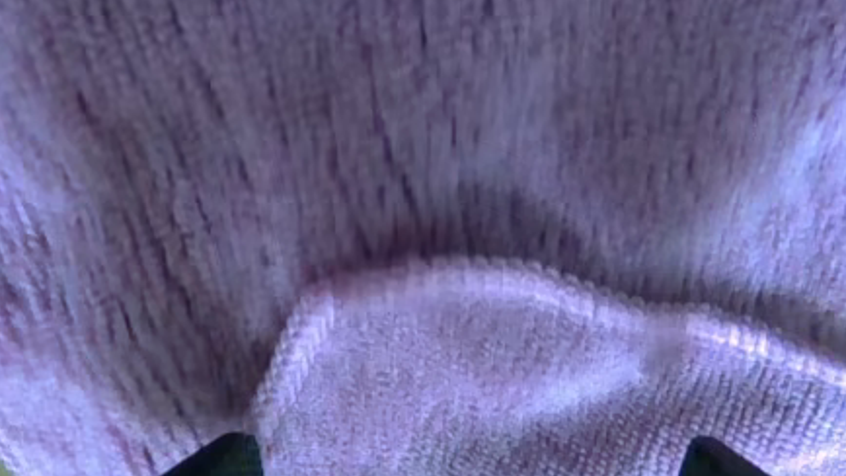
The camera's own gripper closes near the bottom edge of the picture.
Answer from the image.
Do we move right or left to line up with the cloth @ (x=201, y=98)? To center on the cloth @ (x=201, y=98), the arm must translate left.
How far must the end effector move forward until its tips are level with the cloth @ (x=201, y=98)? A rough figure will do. The approach-axis offset between the TCP and the cloth @ (x=201, y=98) is 1 cm.
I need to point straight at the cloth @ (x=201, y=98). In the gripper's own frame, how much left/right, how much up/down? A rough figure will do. The sideways and vertical offset from the gripper's axis to the cloth @ (x=201, y=98) is 3 cm left and 5 cm up.
